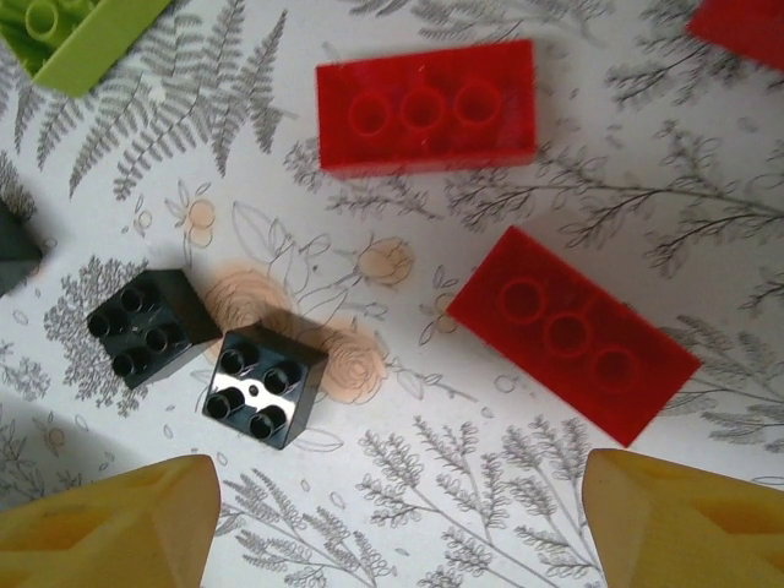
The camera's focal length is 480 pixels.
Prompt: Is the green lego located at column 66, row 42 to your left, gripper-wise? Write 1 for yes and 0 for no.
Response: 1

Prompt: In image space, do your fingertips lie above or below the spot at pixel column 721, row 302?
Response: below

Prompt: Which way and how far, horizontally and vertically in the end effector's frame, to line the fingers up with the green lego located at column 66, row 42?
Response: left by 4.4 in, up by 3.2 in

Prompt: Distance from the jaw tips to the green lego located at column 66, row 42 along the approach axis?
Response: 4.4 in

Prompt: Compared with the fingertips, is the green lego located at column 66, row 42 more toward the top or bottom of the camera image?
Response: top

